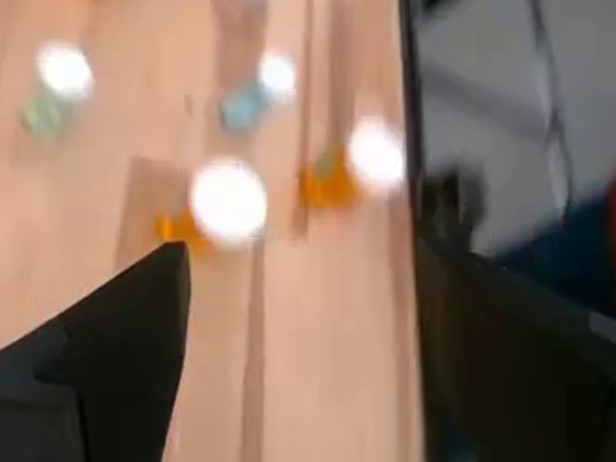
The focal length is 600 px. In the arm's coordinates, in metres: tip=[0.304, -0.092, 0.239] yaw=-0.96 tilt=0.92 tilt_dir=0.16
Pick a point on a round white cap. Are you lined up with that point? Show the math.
Round white cap: pixel (64, 69)
Spot straight below the gripper: (24, 385)
Gap right in the image: about -0.016 m (measured in the arm's xy plane; from this camera angle, the point appears right of the landing spot)
Gap up in the image: about 0.148 m
Image right, in the arm's axes = (cos(yaw), sin(yaw)) = (cos(-0.96), sin(-0.96)) = (0.574, -0.819)
Image up, in the arm's axes = (-sin(yaw), cos(yaw)) = (0.819, 0.574)
Move = gap right * image right + gap up * image up = -0.016 * (0.574, -0.819) + 0.148 * (0.819, 0.574) = (0.112, 0.098) m
Target = tip + move = (0.304, -0.092) + (0.112, 0.098) = (0.416, 0.006) m
Length of the move = sqrt(0.112^2 + 0.098^2) = 0.149 m
Lined up (within 0.02 m)? 0.149 >= 0.02, so no
